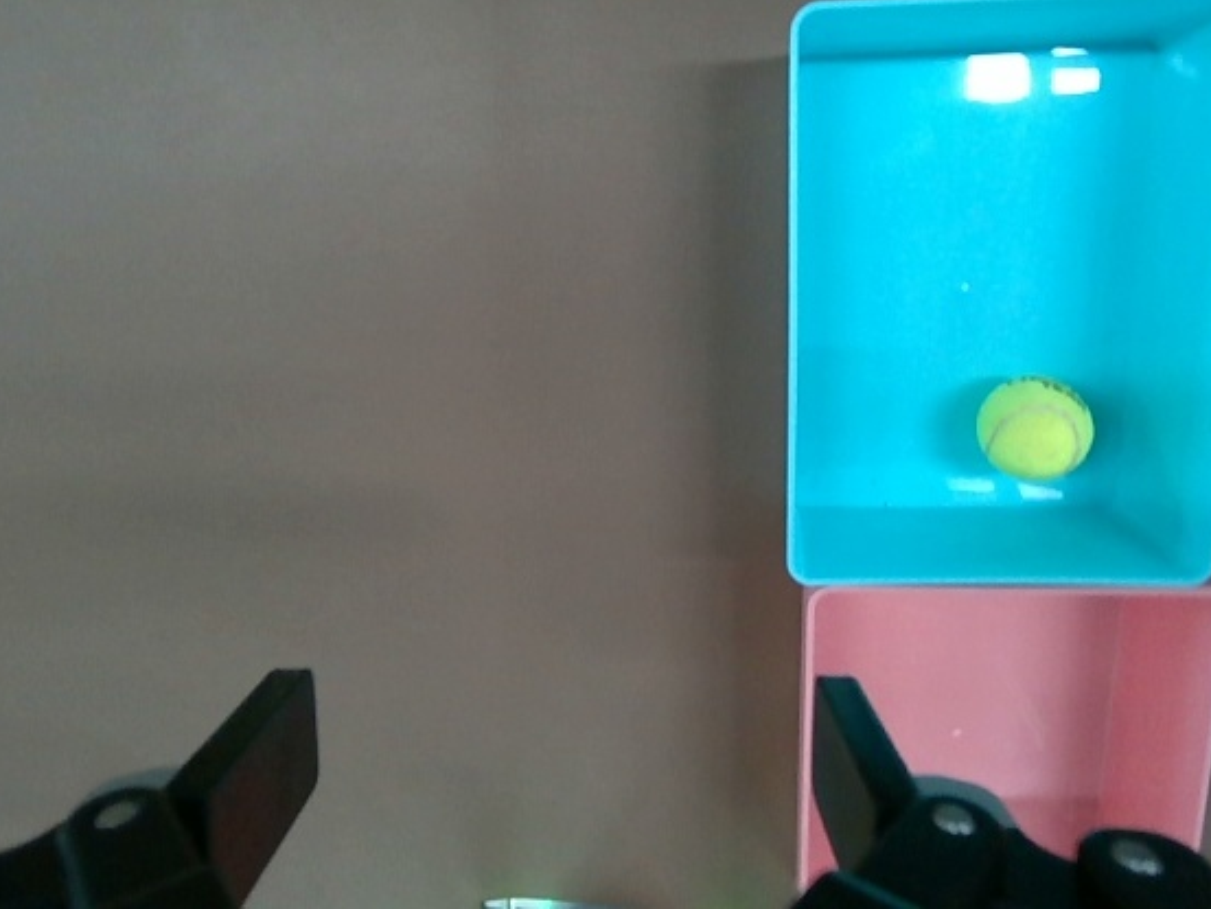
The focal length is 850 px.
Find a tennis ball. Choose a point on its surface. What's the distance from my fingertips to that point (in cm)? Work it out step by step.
Where the fingertips would meet: at (571, 695), depth ~ 16.4 cm
Tennis ball: at (1032, 421), depth ~ 50.6 cm
Forward = object depth - fingertip depth = 50.6 - 16.4 = 34.2 cm
Right of the fingertips ~ 25.4 cm
Down from the fingertips ~ -3.9 cm
Straight-line distance = sqrt(forward**2 + right**2 + down**2) = sqrt(34.2**2 + 25.4**2 + (-3.9)**2) = 42.8 cm
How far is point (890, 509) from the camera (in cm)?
57.6
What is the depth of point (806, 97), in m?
0.523
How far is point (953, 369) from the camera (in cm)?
55.7
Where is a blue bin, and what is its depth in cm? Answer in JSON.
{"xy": [1032, 169], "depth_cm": 52.5}
